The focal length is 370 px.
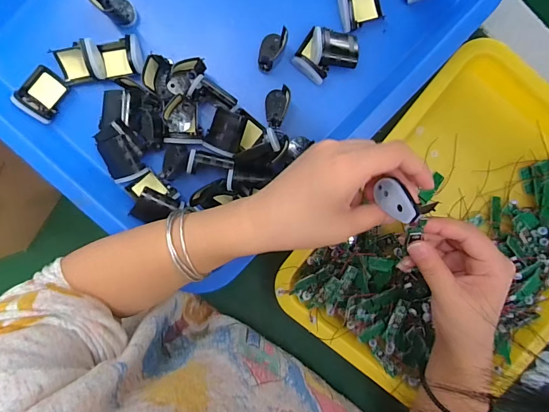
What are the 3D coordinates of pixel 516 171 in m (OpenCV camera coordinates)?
(0.254, -0.036, 0.374)

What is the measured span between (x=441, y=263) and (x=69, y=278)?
284mm

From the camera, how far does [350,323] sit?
1.219 feet

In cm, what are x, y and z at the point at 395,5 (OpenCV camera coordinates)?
(11.9, -19.7, 35.0)

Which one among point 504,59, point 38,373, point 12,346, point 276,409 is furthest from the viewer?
point 504,59

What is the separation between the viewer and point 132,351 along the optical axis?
0.259 meters

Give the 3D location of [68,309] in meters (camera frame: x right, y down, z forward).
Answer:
(-0.138, 0.069, 0.254)

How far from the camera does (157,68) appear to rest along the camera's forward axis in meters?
0.344

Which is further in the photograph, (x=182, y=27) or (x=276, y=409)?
(x=182, y=27)

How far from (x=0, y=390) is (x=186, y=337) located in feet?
0.553

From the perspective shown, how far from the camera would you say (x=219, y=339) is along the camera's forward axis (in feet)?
1.096

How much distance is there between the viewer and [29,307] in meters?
0.248

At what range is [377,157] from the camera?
22.9 cm

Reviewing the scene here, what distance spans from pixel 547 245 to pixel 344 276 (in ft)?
0.692

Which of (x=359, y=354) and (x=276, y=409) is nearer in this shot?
(x=276, y=409)

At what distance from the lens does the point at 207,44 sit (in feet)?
1.200

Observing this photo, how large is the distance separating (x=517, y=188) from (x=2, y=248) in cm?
110.6

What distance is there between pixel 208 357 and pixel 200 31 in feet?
0.996

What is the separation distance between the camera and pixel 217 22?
364mm

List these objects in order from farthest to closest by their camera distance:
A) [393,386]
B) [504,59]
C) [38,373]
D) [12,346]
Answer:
[393,386]
[504,59]
[12,346]
[38,373]

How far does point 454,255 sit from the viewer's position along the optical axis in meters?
0.294

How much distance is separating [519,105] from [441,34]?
0.355ft

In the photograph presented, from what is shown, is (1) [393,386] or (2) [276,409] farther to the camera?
(1) [393,386]
